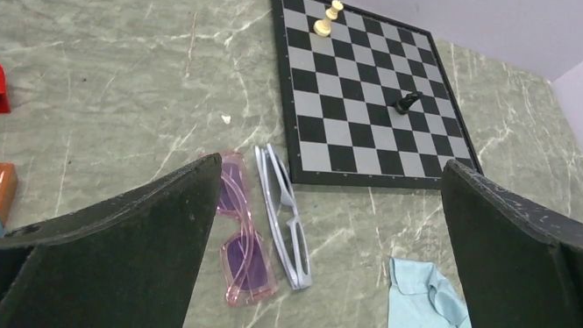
How far to go forward till I'm level with the purple-pink sunglasses near (241, 244)? [millimeters] Roughly is fine. Leave out the unit.
=> 53
Estimate how far the white sunglasses near (289, 206) sits to the left or right of the gripper tips. [millimeters] Roughly is fine. Leave out the unit. Count right as positive.
=> -55
Along the gripper's axis, how far is the white sunglasses near (289, 206) ahead of the jaws? [millimeters] Roughly is fine. Leave out the unit.
=> 104
What lateral offset separates the purple-pink sunglasses near (241, 244) from the gripper's fingertips? [millimeters] Roughly is fine. Leave out the unit. Count right as positive.
=> -93
